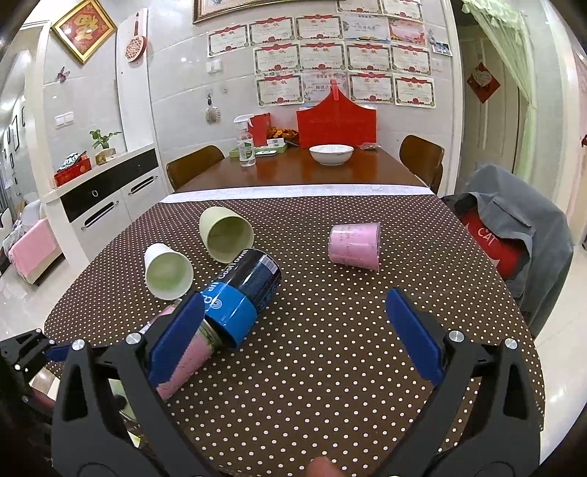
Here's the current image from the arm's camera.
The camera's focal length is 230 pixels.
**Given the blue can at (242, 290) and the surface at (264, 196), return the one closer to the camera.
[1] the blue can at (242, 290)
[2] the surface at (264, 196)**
[1]

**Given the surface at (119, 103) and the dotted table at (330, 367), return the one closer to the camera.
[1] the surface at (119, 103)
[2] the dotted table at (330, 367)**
[2]

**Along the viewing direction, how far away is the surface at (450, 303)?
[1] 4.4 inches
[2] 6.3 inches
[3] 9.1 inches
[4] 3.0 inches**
[3]

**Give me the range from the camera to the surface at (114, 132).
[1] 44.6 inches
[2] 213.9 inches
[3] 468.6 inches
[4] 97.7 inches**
[1]

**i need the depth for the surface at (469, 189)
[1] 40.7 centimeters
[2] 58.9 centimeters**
[2]

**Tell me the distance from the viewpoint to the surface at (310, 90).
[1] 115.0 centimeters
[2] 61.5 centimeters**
[1]

